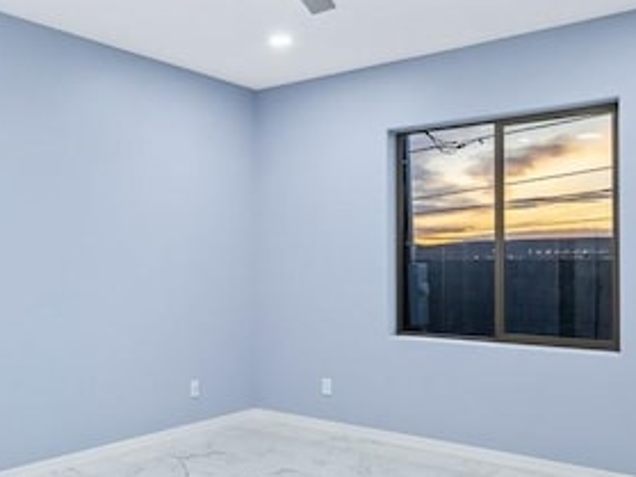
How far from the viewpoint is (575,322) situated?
448 centimetres

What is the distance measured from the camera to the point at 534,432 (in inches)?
171

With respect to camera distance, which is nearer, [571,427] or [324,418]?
[571,427]

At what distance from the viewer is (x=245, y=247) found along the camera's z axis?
18.2ft

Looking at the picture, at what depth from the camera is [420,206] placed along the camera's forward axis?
204 inches

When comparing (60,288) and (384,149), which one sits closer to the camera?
(60,288)

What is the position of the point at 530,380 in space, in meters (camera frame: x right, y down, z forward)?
(1.28, 0.88, 4.39)

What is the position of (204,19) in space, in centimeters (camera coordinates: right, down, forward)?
(-68, -128, 404)

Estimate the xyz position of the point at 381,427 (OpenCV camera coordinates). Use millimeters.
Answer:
(434, 1351, 4932)

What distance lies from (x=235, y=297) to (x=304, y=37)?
2.09m

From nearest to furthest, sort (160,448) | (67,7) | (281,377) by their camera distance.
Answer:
1. (67,7)
2. (160,448)
3. (281,377)

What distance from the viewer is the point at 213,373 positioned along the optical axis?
5.18 m

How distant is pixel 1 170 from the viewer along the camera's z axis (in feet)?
12.5

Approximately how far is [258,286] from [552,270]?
87.4 inches

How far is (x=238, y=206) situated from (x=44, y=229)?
179cm

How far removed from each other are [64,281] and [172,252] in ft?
3.08

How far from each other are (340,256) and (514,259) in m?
1.21

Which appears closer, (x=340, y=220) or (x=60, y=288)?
(x=60, y=288)

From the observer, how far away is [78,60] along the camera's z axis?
4.29m

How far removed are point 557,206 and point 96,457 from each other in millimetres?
3356

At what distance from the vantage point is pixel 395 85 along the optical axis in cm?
501

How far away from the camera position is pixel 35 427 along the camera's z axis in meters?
3.90

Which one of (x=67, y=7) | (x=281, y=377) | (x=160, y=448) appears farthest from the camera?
(x=281, y=377)
